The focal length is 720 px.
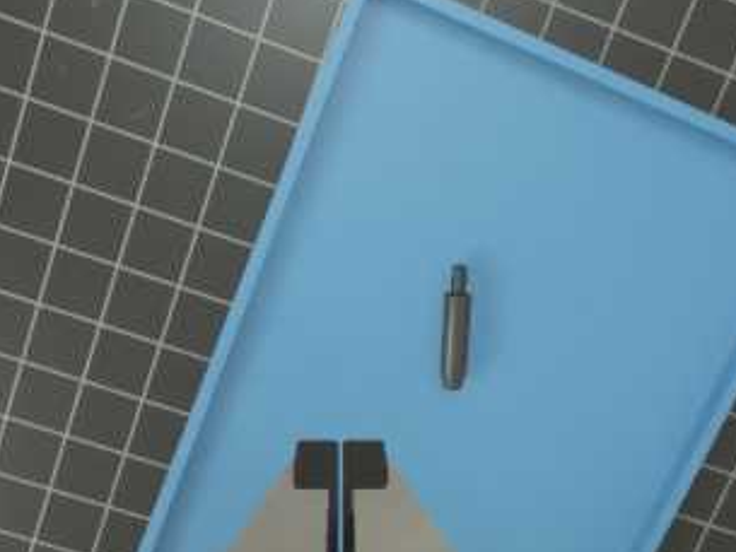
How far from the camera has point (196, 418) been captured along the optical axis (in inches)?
10.51

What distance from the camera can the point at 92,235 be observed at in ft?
0.868

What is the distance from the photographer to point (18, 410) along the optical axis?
0.273 metres

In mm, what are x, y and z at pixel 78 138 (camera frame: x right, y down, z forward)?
(-105, -49, 259)

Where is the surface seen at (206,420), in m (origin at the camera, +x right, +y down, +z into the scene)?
(-0.063, 0.057, 0.276)

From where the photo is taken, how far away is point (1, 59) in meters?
0.253

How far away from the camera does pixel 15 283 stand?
0.870 ft

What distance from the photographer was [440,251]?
272mm

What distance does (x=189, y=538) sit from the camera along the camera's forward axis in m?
0.283

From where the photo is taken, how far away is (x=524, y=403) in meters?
0.284
